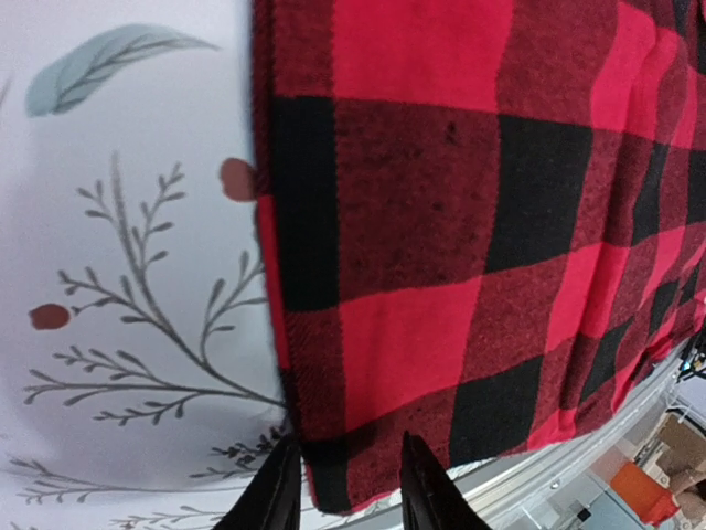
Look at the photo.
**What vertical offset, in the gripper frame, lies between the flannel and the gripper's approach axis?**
About 0.069 m up.

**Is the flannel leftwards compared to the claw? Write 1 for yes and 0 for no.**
0

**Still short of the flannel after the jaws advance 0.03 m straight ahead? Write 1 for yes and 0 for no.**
0

